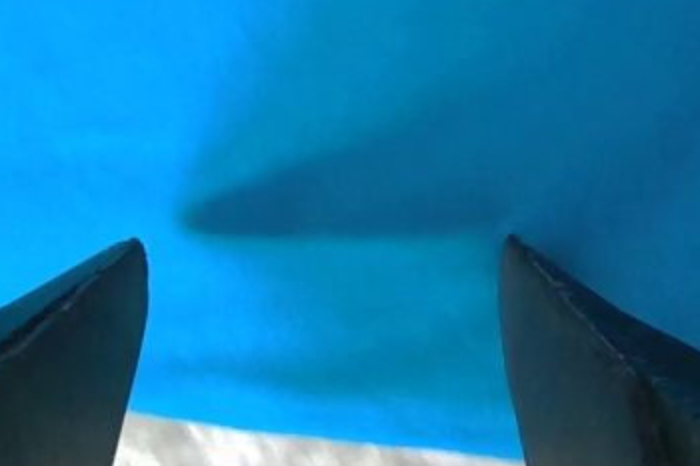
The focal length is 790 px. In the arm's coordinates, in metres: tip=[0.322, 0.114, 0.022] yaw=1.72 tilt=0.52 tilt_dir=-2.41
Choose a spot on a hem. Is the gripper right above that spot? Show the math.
Hem: at (333, 371)
Spot straight below the gripper: (338, 236)
Offset right in the picture ≈ -0.002 m
Offset up in the picture ≈ -0.036 m
Picture right, in the arm's axes = (cos(yaw), sin(yaw)) = (cos(1.72), sin(1.72)) = (-0.149, 0.989)
Picture up, in the arm's axes = (-sin(yaw), cos(yaw)) = (-0.989, -0.149)
Move = offset right * picture right + offset up * picture up = -0.002 * (-0.149, 0.989) + (-0.036) * (-0.989, -0.149) = (0.036, 0.003) m
Goal = tip + move = (0.322, 0.114) + (0.036, 0.003) = (0.358, 0.117) m
Distance to move = sqrt(0.036^2 + 0.003^2) = 0.036 m
Lined up (within 0.02 m)? 0.036 >= 0.02, so no
